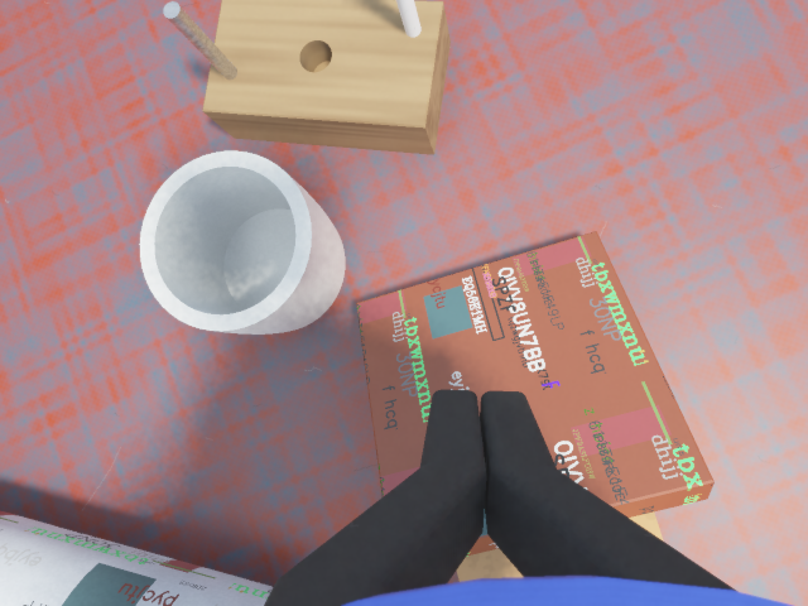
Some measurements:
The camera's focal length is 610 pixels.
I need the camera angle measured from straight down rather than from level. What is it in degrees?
11°
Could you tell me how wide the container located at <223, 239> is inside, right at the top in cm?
3.9 centimeters
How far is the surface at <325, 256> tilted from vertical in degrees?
1°
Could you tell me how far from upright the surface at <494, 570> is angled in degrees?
90°
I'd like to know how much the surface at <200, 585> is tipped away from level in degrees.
81°
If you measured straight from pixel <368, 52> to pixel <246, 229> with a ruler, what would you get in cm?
6.7 centimeters
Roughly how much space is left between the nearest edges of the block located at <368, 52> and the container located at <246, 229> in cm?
1.8 centimeters
